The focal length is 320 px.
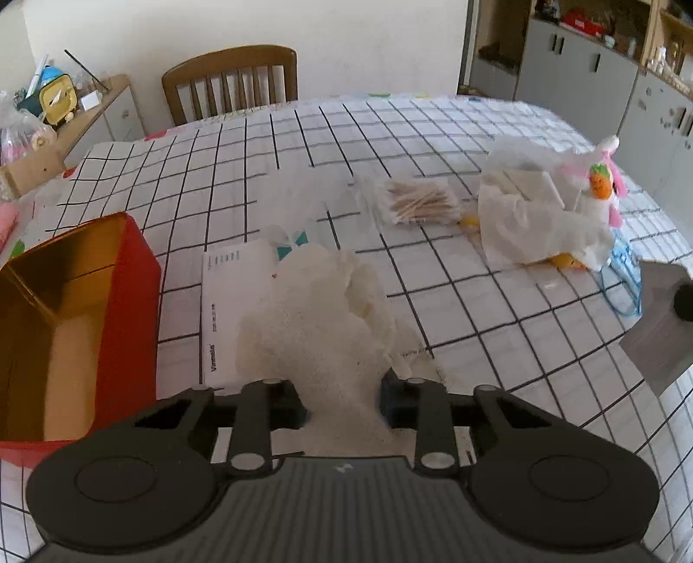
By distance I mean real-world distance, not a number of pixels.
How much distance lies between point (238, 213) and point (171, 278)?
3.59 inches

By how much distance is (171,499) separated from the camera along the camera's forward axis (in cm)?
4.2

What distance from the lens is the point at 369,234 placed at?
0.275m

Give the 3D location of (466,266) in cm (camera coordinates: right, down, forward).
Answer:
(10.0, -1.8, 25.2)

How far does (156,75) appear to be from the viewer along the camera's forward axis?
78.5 cm

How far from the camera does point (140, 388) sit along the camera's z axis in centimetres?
16.9

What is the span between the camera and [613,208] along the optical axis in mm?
211

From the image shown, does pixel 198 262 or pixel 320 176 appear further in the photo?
pixel 320 176

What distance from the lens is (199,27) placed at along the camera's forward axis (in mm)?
715

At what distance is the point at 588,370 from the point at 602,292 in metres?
0.092

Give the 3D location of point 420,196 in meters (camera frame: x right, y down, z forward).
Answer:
(0.068, -0.082, 0.275)

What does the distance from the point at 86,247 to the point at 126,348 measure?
13.2 centimetres

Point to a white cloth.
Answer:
(321, 312)

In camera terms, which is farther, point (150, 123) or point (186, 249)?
point (150, 123)

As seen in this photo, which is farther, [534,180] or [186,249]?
[186,249]

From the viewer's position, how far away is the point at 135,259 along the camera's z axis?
0.204 meters

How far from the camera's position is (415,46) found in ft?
3.181

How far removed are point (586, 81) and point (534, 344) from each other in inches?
90.29

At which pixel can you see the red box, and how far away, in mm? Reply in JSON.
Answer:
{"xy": [134, 277], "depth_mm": 199}
